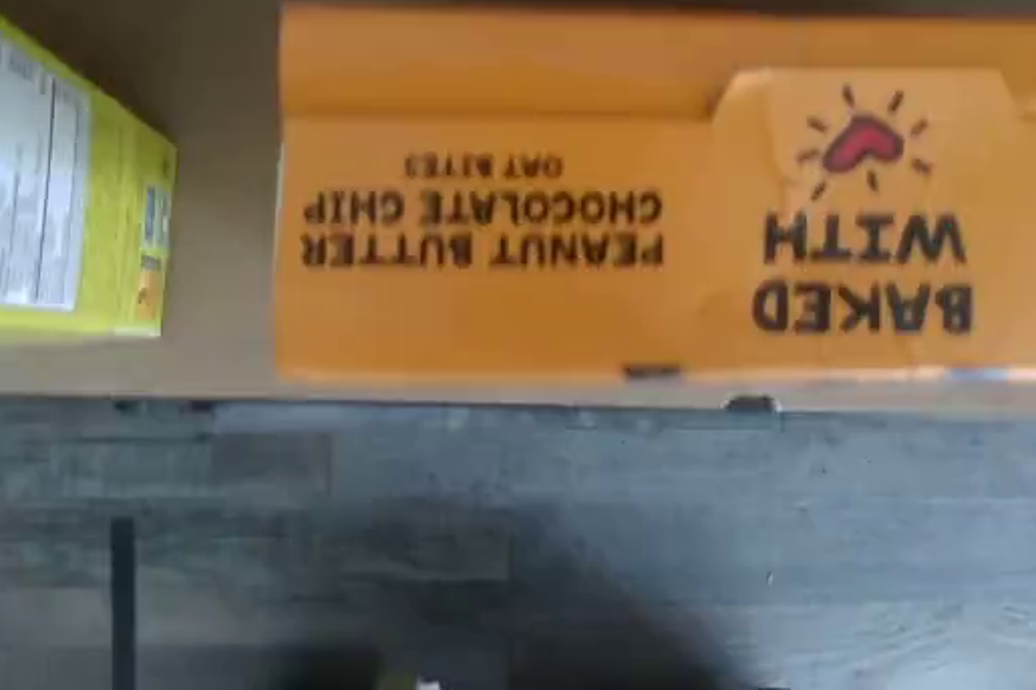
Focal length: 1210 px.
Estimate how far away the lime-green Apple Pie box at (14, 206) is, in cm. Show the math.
Physical size: about 4.9 cm
Edges: (7, 331), (25, 34)
Size in pixels = sqrt((25 - 7)^2 + (331 - 34)^2) = 298 px
Depth = focal length * physical size / size in pixels = 1210 * 4.9 / 298 = 19.9 cm
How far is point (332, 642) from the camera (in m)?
1.01
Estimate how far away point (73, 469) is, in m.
1.01
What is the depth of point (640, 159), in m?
0.16
